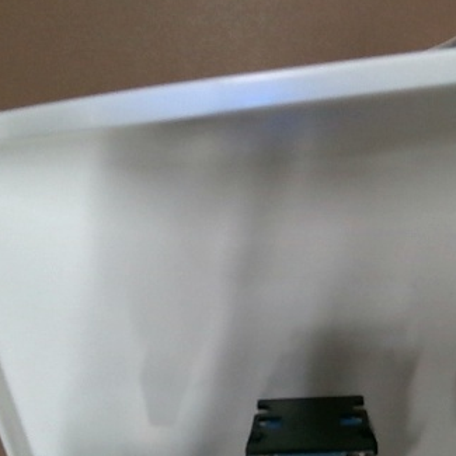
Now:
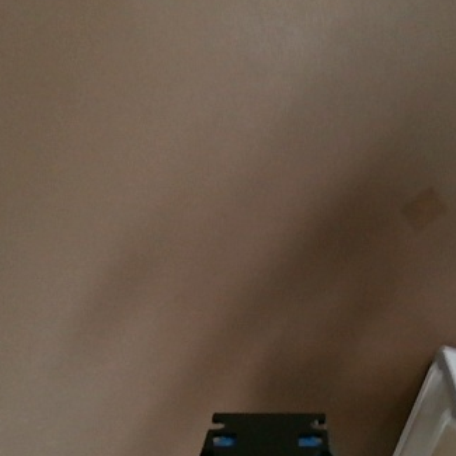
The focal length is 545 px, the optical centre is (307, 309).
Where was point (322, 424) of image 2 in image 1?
on the gripper
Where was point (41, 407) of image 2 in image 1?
out of view
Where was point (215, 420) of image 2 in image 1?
on the gripper
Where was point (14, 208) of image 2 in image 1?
out of view
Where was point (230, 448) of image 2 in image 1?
on the gripper
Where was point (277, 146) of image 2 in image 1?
out of view
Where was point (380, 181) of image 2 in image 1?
out of view
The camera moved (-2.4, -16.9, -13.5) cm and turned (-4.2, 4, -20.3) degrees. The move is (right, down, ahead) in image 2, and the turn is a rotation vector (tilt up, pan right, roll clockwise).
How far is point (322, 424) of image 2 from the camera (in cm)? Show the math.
Match in image 1: it moves with the camera, so can't triangulate
Estimated depth ≈ 15.1 cm
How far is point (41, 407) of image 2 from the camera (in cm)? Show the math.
Match in image 1: out of view, so can't triangulate
Estimated depth ≈ 50.1 cm
